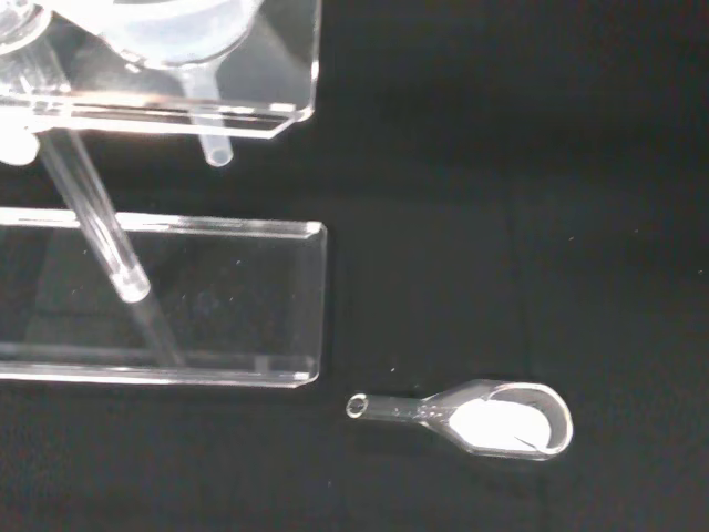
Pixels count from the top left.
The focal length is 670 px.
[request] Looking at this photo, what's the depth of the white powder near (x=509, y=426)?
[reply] Maybe 33.0cm.
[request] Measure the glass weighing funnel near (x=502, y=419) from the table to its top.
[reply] Its top is 2.0cm up.
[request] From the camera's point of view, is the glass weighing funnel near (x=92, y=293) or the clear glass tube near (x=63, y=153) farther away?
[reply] Farther: the glass weighing funnel
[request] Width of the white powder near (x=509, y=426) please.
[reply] Somewhere near 2.2cm.
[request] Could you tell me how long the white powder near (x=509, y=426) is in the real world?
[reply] It comes to about 4.9cm.
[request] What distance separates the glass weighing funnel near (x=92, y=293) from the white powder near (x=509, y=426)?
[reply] Estimated: 22.6cm.
